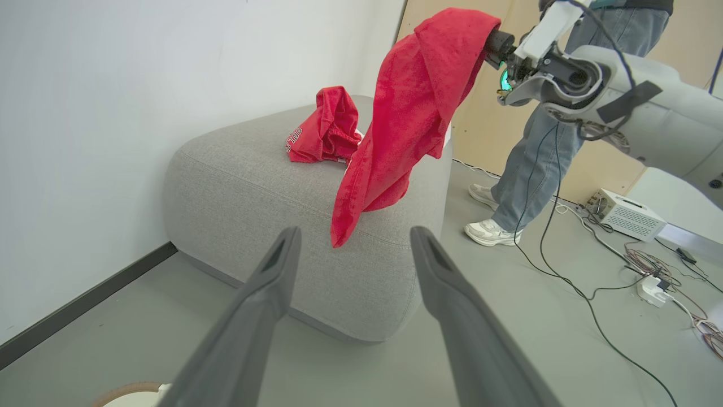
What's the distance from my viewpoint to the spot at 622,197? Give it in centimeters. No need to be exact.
The estimated depth of the spot at 622,197 from the camera is 151 centimeters.
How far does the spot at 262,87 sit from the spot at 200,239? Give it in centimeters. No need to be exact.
Going straight from the spot at 200,239 to the spot at 262,87 covers 43 centimeters.
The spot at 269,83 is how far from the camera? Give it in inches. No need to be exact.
The distance between the lens and the spot at 269,83 is 30 inches.
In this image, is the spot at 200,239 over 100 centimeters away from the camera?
no
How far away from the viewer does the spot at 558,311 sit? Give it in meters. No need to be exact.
The spot at 558,311 lies at roughly 0.84 meters from the camera.
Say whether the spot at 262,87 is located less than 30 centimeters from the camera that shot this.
no
